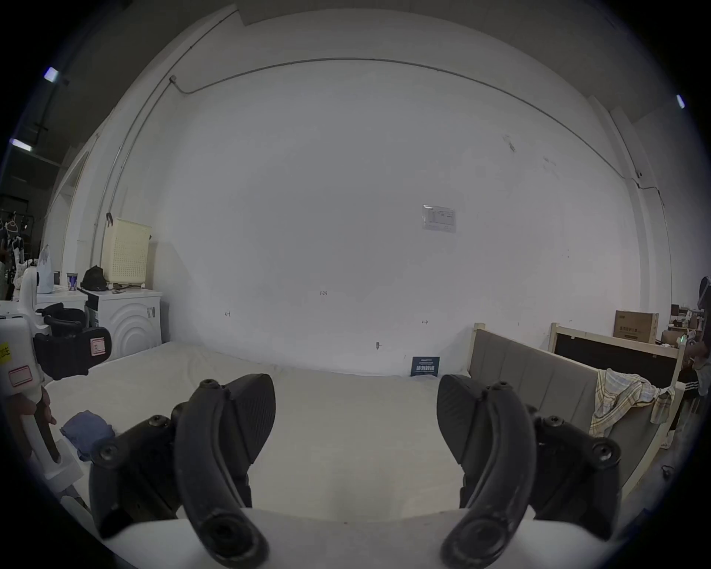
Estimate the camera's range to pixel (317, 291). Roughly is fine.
1213 mm
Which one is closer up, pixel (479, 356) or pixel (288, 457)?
pixel (288, 457)
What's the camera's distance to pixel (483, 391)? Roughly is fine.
74 mm
